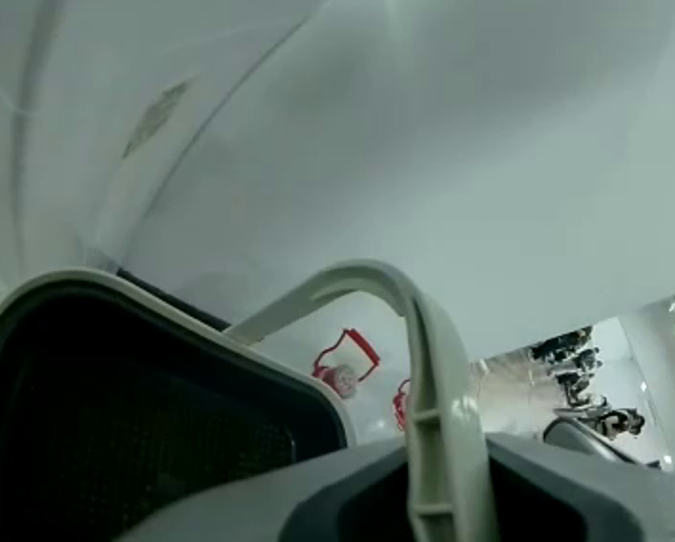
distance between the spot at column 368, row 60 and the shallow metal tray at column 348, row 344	no shallow metal tray visible
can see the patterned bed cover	NO
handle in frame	YES
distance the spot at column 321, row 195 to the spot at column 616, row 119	17.4 inches
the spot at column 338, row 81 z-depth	12.2 inches
